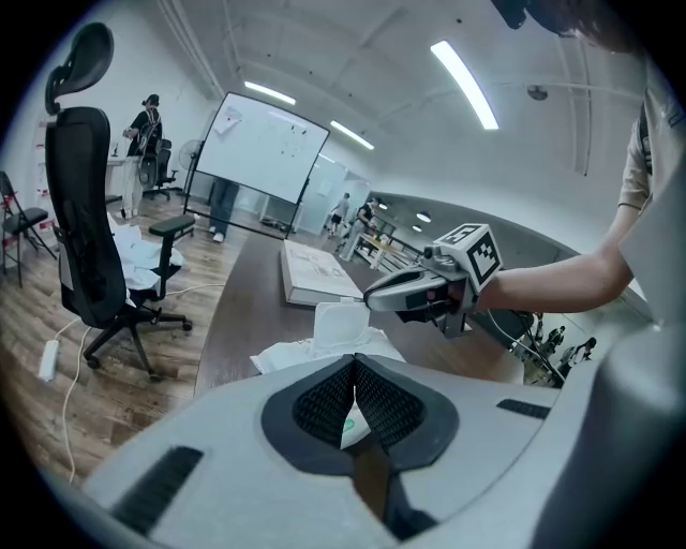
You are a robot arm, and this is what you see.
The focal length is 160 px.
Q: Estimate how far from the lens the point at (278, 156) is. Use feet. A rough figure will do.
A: 5 feet or so.
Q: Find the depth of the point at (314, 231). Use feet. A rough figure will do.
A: 17 feet, roughly.
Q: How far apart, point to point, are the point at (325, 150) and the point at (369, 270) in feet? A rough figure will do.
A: About 16 feet apart.
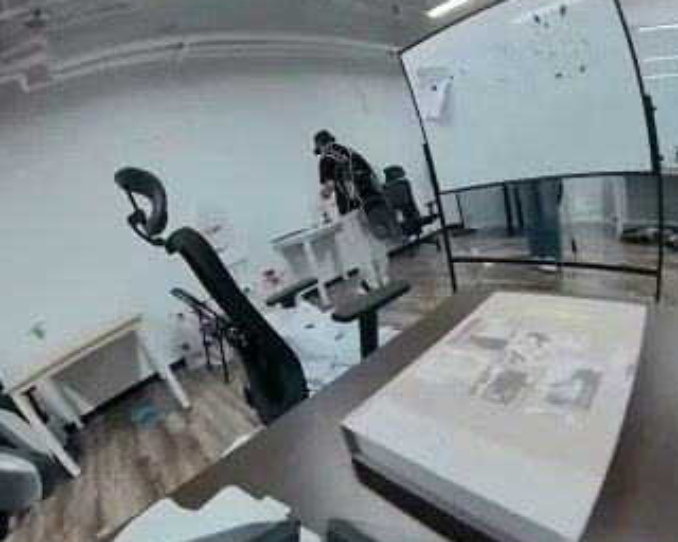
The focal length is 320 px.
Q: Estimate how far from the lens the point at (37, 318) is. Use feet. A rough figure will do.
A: 6 feet or so.
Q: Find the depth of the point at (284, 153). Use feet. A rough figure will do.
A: 12 feet, roughly.
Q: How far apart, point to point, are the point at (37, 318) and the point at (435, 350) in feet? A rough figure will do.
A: About 10 feet apart.
